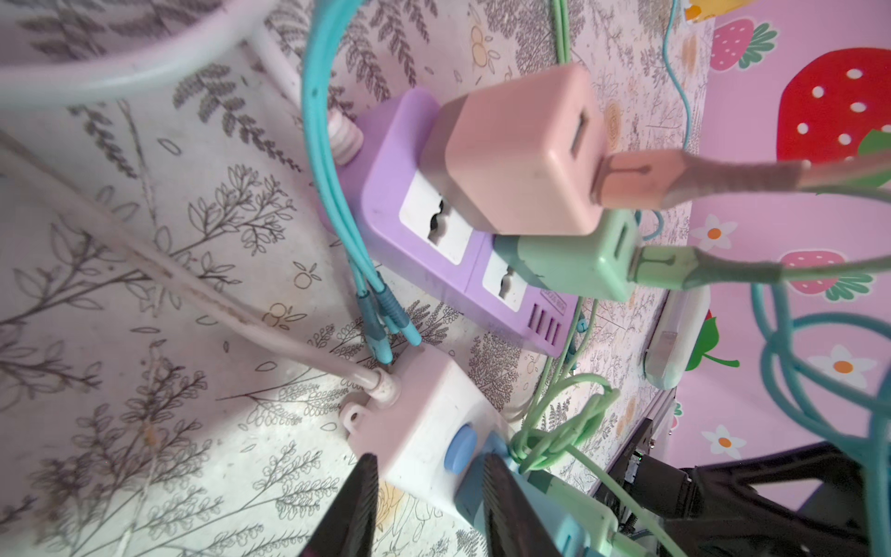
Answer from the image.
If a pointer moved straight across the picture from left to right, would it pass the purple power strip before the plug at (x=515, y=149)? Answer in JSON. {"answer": "yes"}
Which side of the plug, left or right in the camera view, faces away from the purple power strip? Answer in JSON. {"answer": "right"}
